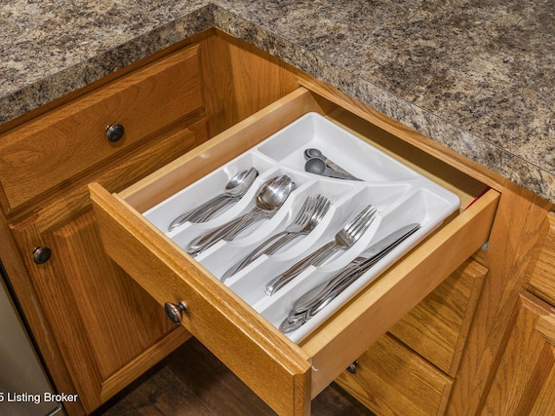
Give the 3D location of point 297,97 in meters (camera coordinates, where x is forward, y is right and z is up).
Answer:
(1.07, 0.03, 0.18)

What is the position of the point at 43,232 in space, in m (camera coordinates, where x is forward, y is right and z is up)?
(1.05, -0.36, -0.04)

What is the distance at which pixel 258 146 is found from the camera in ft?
3.42

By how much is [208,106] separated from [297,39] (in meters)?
0.27

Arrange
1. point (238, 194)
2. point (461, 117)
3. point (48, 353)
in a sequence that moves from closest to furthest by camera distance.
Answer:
point (461, 117)
point (238, 194)
point (48, 353)

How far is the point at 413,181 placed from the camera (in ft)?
3.22

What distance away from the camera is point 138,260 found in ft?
2.98

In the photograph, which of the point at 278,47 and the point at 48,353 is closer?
the point at 278,47

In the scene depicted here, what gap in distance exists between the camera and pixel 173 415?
1.44m

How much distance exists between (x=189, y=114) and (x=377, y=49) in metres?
0.37

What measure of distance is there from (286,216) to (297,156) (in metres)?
0.15

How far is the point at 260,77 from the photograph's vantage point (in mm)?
1132

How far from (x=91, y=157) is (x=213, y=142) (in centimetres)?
19

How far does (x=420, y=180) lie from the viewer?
98 cm

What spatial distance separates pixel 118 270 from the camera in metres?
1.21

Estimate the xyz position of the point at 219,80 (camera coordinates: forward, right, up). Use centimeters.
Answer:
(119, -10, 23)

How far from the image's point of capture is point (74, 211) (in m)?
1.07

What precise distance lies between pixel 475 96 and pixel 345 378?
0.72 metres

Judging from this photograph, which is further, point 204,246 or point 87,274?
point 87,274

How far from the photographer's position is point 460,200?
97 centimetres

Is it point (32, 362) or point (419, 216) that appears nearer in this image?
point (419, 216)

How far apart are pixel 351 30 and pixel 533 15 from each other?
28 cm

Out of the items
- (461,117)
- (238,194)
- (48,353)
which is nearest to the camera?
(461,117)
